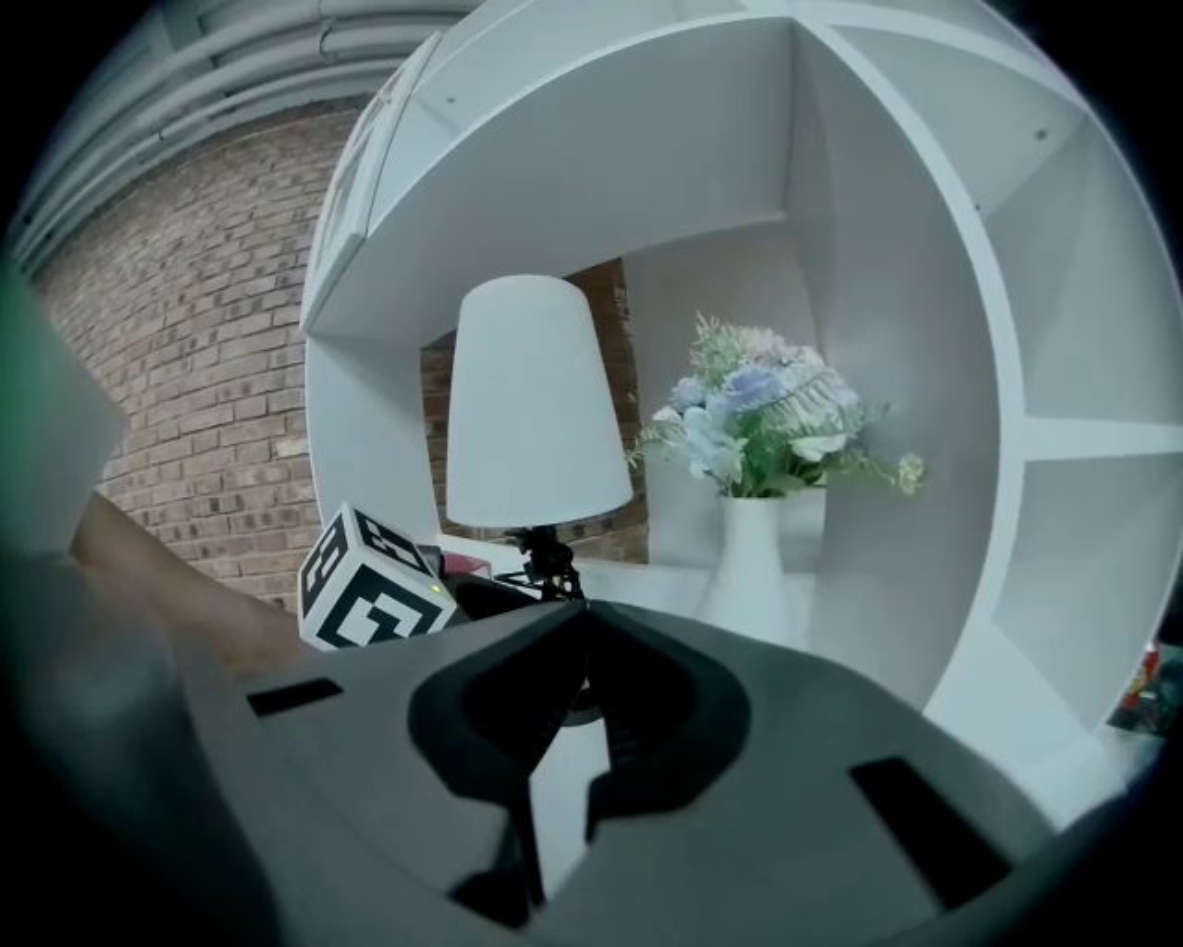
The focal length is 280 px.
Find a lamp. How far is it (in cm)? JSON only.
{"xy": [535, 407], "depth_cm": 16.6}
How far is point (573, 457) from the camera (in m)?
0.172
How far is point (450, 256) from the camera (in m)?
0.266
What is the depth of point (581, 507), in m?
0.172
